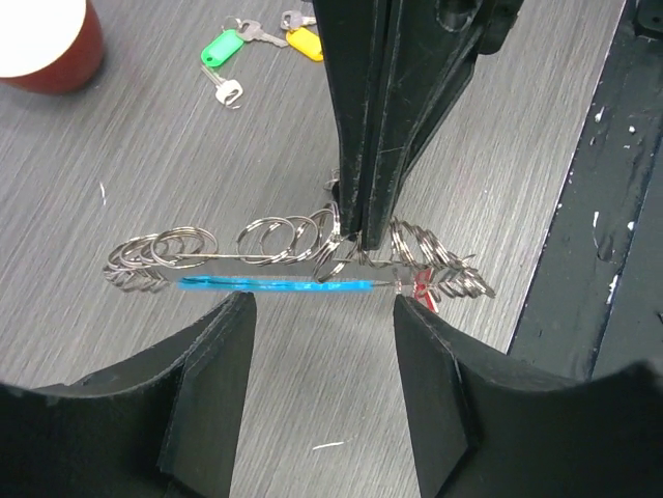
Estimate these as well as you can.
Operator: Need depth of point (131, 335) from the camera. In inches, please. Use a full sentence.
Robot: Relative to the camera, point (131, 335) sits at a depth of 13.2 in.
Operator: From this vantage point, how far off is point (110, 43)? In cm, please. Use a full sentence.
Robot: Point (110, 43) sits 40.2 cm from the camera.
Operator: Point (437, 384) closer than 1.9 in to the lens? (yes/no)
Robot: no
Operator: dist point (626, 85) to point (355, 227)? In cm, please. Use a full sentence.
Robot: The distance separating point (626, 85) and point (355, 227) is roughly 35.3 cm.
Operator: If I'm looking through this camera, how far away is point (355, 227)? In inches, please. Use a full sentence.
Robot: The camera sees point (355, 227) at a depth of 5.6 in.
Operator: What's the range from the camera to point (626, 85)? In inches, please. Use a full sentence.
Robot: Point (626, 85) lies at roughly 13.8 in from the camera.
